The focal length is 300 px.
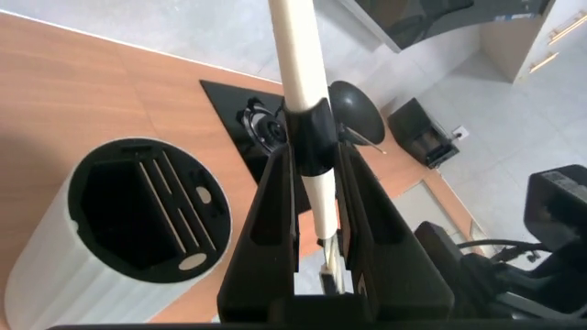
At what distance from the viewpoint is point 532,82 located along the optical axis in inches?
60.42

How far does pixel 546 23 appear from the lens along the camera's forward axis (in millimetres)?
896

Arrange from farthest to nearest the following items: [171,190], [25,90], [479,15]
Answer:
[479,15], [25,90], [171,190]

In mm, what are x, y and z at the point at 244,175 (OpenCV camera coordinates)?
(-108, 15, 659)

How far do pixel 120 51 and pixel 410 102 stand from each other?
1.466 metres

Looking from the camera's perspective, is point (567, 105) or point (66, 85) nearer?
point (66, 85)

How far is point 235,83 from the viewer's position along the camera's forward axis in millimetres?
844

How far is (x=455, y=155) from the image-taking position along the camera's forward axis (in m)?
1.734

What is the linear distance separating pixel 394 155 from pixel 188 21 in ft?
3.649

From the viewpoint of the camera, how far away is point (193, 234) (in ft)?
0.857

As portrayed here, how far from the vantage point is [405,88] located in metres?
1.658

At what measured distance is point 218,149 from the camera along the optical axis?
0.654 meters

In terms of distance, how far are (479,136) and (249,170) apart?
1.545 meters

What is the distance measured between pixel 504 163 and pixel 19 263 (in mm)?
1968

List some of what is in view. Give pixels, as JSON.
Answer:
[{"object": "handle", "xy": [298, 55]}]

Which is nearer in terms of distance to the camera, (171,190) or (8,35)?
(171,190)

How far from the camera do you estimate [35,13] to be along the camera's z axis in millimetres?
516

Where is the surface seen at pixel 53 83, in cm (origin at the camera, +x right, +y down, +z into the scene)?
(-38.8, -13.8, 47.2)
